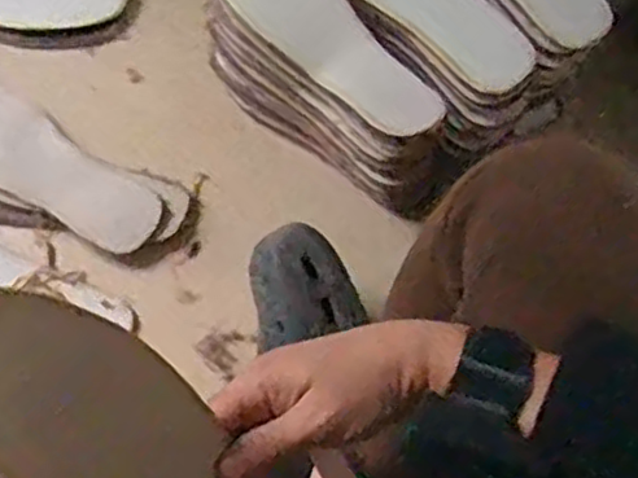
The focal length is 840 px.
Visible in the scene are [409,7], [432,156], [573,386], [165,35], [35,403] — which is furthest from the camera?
[165,35]

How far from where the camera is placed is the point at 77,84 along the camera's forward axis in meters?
0.822

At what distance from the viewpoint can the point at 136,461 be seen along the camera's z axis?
1.158ft

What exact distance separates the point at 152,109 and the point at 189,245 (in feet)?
0.495

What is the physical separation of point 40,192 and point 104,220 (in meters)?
0.066

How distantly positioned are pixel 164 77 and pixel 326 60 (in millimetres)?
215

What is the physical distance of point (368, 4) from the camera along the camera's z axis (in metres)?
0.730

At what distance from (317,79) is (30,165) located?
28.5cm

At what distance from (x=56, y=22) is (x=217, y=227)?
0.884 ft

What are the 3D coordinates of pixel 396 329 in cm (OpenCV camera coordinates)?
(4.0, 4.7, 43.1)

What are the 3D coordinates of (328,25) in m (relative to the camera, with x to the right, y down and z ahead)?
(0.008, -0.182, 0.709)

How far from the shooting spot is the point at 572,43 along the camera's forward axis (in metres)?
0.695

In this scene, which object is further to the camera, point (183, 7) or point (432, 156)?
point (183, 7)

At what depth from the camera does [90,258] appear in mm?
747

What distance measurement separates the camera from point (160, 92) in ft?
2.699

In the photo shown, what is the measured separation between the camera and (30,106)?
2.643ft

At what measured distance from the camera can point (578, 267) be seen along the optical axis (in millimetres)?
507

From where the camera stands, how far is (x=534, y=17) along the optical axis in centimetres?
70.0

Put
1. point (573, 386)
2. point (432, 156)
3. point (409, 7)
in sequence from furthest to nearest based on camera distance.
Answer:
point (409, 7) → point (432, 156) → point (573, 386)

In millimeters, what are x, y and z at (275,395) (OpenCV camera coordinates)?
(-22, 78, 417)

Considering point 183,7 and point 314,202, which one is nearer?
point 314,202

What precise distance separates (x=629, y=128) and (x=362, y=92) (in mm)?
297

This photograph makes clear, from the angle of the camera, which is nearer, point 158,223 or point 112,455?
point 112,455
